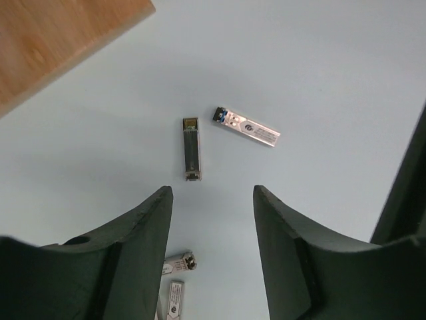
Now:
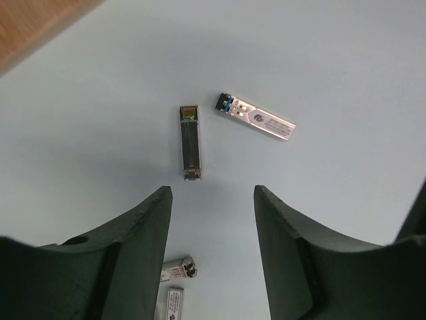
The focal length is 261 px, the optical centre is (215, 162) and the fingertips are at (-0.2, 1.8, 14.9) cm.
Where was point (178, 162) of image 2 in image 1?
[180, 165]
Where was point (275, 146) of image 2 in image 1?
[263, 151]
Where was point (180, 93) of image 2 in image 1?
[182, 109]
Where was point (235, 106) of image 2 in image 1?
[229, 117]
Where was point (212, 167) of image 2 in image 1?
[210, 169]
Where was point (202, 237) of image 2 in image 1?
[201, 233]
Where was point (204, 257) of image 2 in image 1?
[204, 251]
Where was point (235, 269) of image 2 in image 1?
[232, 263]
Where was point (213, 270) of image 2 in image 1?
[213, 264]
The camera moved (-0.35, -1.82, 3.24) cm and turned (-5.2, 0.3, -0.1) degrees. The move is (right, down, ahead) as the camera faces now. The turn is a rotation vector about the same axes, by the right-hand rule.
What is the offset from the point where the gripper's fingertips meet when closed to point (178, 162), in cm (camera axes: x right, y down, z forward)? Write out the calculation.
Same point in image 1: (180, 165)
Lens distortion: small
With the camera's turn undone = (180, 165) rotated by (5.2, -0.3, 0.1) degrees = (179, 141)
Disparity in y = 141 - 162 = -21 px
Pixels from centre = 141 - 162 = -21 px
Depth = (focal length × move down - pixels from centre × move ahead) / disparity = (261 × (-1.82) - (-21) × 3.24) / (-21) = (-475.02 - (-68.04)) / (-21) = -406.98 / (-21) = 19.4 cm
Right of the camera = (x - centre x) × depth / focal length = (178 - 215) × 19.4 / 261 = -2.8 cm
Down from the camera = (y - centre y) × depth / focal length = (162 - 162) × 19.4 / 261 = 0.0 cm
From the fingertips = (right, down, depth) - fingertips = (-2.8, 0.0, 19.4) - (-0.2, 1.8, 14.9) = (-2.6, -1.8, 4.5) cm
If I closed now, would that point be between the fingertips? no
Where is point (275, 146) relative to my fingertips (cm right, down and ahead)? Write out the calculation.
Same point in image 1: (263, 151)
Lens distortion: small
With the camera's turn undone = (263, 151) rotated by (5.2, -0.3, 0.1) degrees = (262, 127)
Disparity in y = 127 - 146 = -19 px
Pixels from centre = 127 - 162 = -35 px
Depth = (focal length × move down - pixels from centre × move ahead) / disparity = (261 × (-1.82) - (-35) × 3.24) / (-19) = (-475.02 - (-113.4)) / (-19) = -361.62 / (-19) = 19.0 cm
Right of the camera = (x - centre x) × depth / focal length = (275 - 215) × 19.0 / 261 = 4.4 cm
Down from the camera = (y - centre y) × depth / focal length = (146 - 162) × 19.0 / 261 = -1.2 cm
From the fingertips = (right, down, depth) - fingertips = (4.4, -1.2, 19.0) - (-0.2, 1.8, 14.9) = (4.6, -3.0, 4.1) cm
If I closed now, would that point be between the fingertips? no
